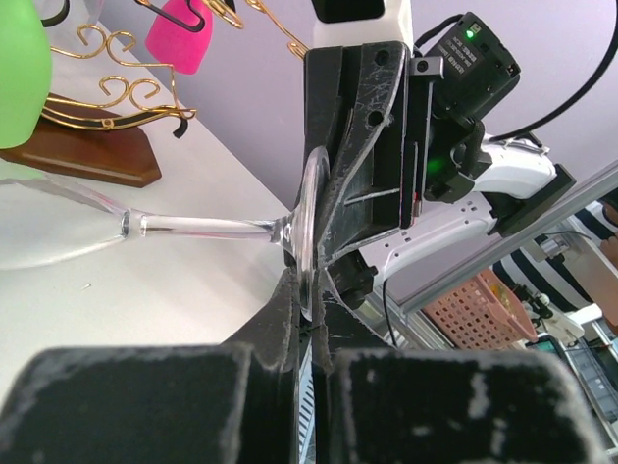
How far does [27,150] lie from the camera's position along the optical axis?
0.42 m

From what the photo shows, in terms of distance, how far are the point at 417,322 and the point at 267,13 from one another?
73.7cm

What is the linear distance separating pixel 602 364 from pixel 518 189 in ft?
14.55

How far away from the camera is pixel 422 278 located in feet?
2.90

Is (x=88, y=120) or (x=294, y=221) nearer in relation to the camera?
(x=294, y=221)

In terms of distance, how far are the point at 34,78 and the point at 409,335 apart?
796mm

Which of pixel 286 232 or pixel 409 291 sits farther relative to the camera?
pixel 409 291

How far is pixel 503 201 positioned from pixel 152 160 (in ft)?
1.63

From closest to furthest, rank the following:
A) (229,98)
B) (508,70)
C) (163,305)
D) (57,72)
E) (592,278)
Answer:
(508,70)
(163,305)
(57,72)
(229,98)
(592,278)

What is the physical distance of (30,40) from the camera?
0.885ft

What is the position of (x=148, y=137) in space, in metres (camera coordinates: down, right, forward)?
(-0.152, -0.259, 0.616)

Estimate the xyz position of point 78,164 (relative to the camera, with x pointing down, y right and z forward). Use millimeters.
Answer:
(-81, -276, 457)

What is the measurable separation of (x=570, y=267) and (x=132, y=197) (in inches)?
42.34

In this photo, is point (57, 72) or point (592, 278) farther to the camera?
point (592, 278)

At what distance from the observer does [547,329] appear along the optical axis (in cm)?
134.7

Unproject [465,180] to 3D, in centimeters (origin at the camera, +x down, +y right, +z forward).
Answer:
(-4.4, 13.4, 32.4)

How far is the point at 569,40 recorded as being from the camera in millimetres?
620

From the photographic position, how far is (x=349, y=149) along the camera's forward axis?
0.590 feet

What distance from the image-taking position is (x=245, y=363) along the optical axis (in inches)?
1.44

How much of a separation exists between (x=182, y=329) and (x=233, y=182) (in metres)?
0.35

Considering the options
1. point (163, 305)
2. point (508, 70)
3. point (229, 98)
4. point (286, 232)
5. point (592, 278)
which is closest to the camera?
point (286, 232)

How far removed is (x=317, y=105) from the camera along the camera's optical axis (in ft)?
0.65

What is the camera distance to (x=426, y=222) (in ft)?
1.73
